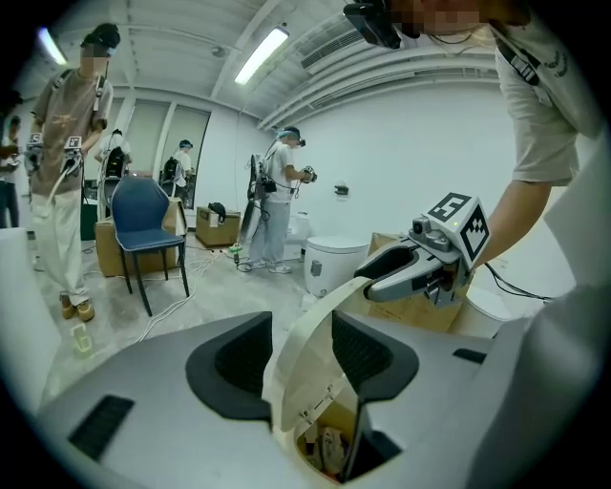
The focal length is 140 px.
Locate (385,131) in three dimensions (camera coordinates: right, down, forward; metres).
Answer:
(1.013, -1.379, 1.411)

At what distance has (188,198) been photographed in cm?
242.3

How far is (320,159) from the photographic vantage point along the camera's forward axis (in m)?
2.155

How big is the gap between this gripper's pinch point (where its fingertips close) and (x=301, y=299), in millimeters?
1135

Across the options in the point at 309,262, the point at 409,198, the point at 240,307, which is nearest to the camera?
the point at 240,307

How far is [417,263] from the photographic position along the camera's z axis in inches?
6.11

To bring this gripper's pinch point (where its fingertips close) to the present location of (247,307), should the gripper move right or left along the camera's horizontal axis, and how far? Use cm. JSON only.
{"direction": "left", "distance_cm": 40.5}

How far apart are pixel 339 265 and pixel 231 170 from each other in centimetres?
302.4

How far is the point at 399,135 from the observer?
4.274ft

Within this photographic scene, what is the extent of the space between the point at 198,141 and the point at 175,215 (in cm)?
238.4

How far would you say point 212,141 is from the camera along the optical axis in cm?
234.2

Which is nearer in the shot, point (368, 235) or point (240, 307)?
point (240, 307)

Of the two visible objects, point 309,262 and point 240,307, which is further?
point 309,262

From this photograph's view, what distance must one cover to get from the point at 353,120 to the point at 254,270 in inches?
95.61

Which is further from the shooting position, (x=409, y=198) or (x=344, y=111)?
(x=344, y=111)

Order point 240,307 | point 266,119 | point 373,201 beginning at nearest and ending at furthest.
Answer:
point 240,307
point 373,201
point 266,119

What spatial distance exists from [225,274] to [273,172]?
3.586 feet

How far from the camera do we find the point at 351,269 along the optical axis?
1277 millimetres

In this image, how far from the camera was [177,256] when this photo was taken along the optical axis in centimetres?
115.4

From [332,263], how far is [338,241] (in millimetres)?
329

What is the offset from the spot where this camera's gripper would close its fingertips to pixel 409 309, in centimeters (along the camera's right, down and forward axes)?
(53.9, 30.2, 50.8)

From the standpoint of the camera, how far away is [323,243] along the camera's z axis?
1.193 meters

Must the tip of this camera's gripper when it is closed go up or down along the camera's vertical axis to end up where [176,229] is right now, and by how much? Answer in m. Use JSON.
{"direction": "up", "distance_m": 0.160}

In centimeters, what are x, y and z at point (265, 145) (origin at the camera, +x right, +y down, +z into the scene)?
(-92.6, -234.9, 310.7)

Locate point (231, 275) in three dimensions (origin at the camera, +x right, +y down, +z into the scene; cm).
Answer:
(-70.4, 32.9, 131.0)

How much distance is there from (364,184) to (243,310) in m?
1.857

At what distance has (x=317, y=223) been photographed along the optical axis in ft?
7.411
